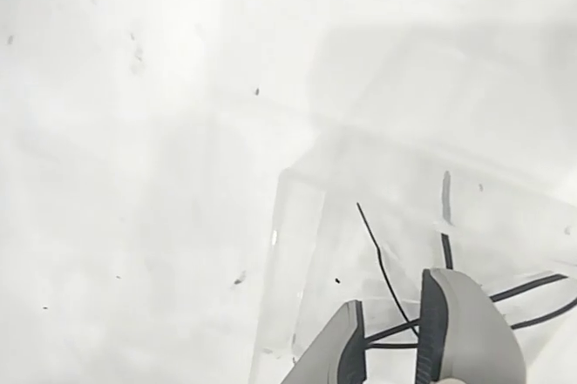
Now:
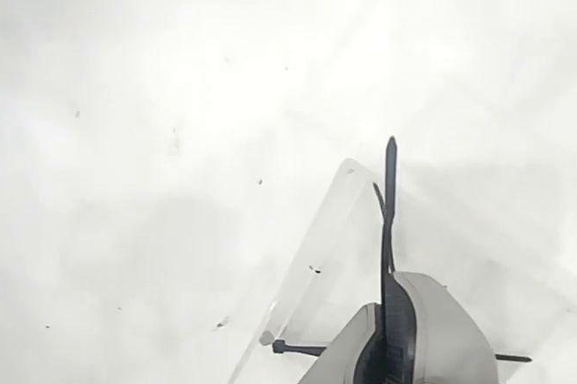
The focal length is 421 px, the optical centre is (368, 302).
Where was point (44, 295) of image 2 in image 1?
[33, 272]
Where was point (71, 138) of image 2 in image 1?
[12, 75]
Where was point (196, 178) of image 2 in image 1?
[173, 100]
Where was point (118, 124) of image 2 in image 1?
[62, 45]
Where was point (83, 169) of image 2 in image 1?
[35, 113]
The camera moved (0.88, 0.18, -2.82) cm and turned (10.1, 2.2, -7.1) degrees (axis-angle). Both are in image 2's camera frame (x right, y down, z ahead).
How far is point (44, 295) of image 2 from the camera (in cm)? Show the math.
Same point in image 1: (33, 272)
Lens distortion: too large to triangulate
Estimated depth ≈ 18.7 cm
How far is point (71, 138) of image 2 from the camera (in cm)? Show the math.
Same point in image 1: (12, 75)
Lens distortion: too large to triangulate
Estimated depth ≈ 15.4 cm
